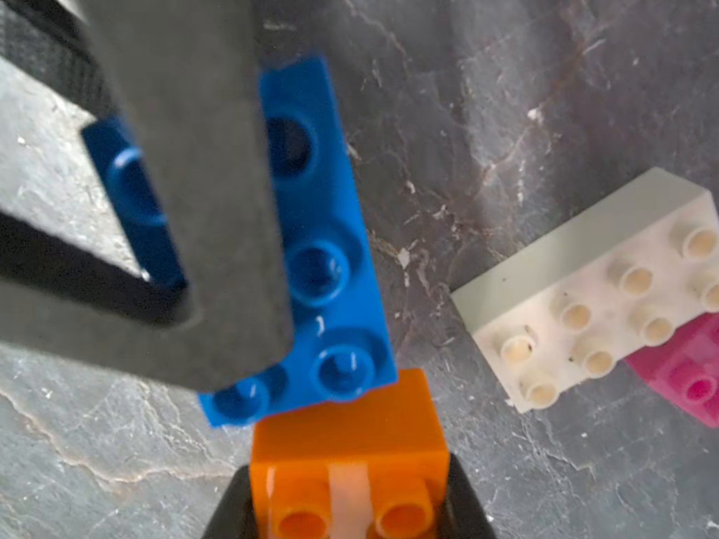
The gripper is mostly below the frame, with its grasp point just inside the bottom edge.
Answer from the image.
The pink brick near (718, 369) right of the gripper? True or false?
True

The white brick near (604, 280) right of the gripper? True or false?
True

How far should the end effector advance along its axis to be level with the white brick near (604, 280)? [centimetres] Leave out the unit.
3.9

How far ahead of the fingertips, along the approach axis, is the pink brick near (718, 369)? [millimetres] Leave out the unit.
41

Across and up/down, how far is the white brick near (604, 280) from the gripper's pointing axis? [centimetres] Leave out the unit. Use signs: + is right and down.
[6.7, -2.6]

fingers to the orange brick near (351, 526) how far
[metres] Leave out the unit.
0.010

